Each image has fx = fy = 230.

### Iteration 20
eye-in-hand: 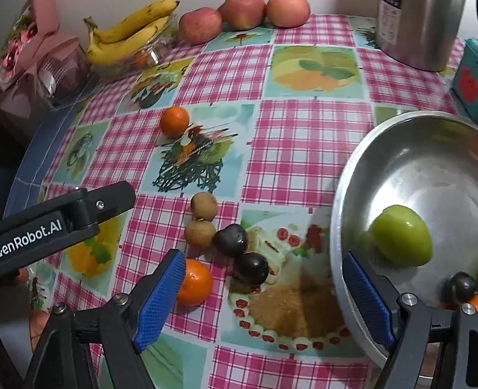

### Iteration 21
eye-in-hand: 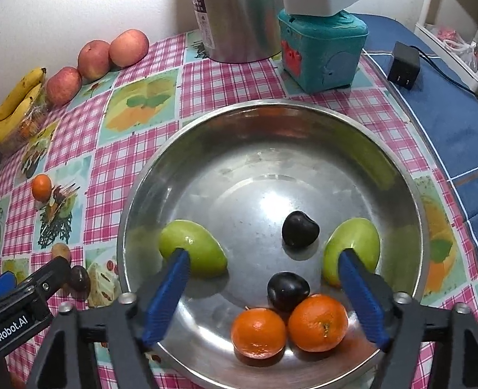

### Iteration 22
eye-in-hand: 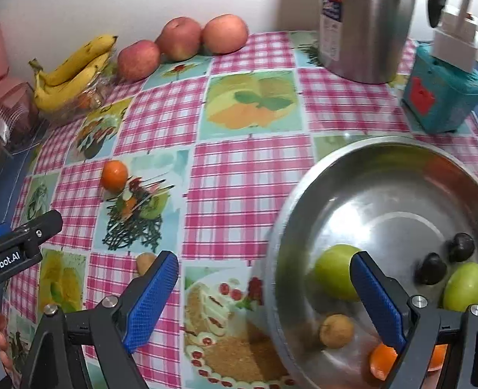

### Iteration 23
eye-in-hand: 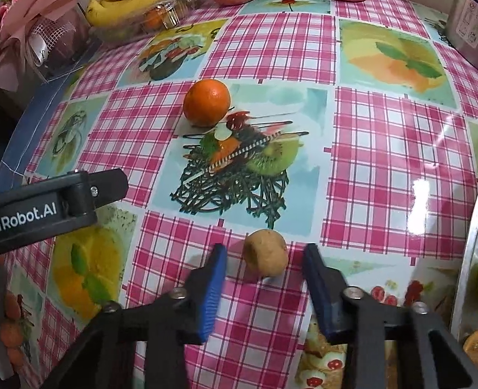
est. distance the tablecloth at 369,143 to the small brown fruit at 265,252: 10.3 centimetres
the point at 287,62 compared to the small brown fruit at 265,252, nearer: the small brown fruit at 265,252
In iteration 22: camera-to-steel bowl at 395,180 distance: 18.1 centimetres
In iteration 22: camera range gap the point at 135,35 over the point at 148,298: 25.9 centimetres
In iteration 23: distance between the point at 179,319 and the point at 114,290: 11.9 centimetres
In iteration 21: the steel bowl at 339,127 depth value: 17.9 centimetres
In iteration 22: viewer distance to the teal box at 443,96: 14.9 centimetres
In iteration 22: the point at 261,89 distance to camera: 26.8 centimetres
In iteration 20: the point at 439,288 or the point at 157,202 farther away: the point at 157,202
